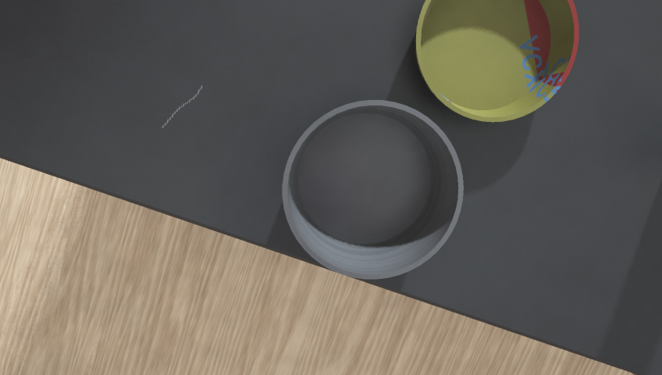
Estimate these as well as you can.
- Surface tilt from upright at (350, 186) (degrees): 90 degrees
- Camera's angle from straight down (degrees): 9 degrees
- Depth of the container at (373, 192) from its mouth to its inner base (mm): 29 millimetres
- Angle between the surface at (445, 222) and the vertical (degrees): 2 degrees
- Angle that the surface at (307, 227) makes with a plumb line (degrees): 6 degrees
